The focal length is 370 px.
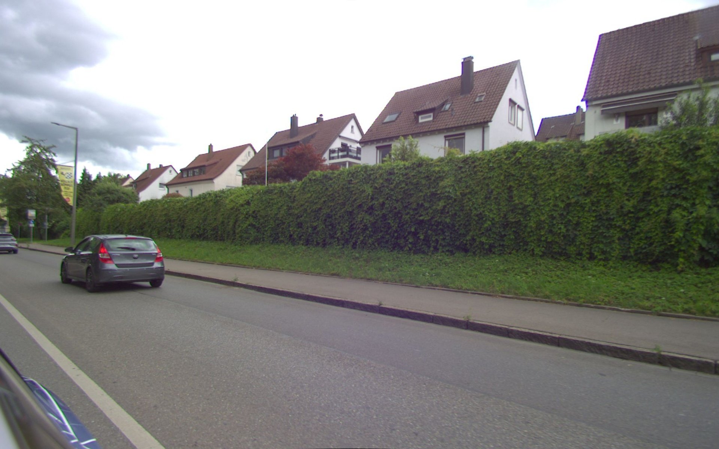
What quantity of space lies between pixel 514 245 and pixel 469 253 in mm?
1301

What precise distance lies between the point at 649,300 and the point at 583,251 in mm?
2429

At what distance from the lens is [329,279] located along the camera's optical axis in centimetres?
1129

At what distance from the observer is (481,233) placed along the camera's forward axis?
1082cm

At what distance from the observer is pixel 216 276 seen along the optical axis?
1219cm

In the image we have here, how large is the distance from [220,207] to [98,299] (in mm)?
12925

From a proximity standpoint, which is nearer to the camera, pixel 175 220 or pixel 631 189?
pixel 631 189

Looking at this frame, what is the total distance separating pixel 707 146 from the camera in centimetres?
766

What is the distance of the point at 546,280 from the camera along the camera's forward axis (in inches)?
331

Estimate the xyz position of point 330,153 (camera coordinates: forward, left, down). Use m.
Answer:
(33.42, 2.07, -6.09)

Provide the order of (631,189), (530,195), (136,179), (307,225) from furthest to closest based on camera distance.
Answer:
(136,179) → (307,225) → (530,195) → (631,189)

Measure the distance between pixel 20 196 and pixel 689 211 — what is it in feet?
217

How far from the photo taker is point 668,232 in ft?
26.2

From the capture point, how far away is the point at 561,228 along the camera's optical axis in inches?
371

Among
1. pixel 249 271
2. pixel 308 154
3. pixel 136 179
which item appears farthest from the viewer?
pixel 136 179

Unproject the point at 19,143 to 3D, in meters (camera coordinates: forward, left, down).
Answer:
(51.22, 45.82, -10.62)

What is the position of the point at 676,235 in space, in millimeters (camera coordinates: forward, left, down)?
(7900, -6817, 262)

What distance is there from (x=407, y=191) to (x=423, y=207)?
0.95m

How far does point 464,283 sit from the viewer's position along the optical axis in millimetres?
9236

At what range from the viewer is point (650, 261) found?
840 centimetres

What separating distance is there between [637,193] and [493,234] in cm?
340

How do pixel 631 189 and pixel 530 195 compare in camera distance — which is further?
pixel 530 195

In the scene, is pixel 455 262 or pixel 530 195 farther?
pixel 455 262
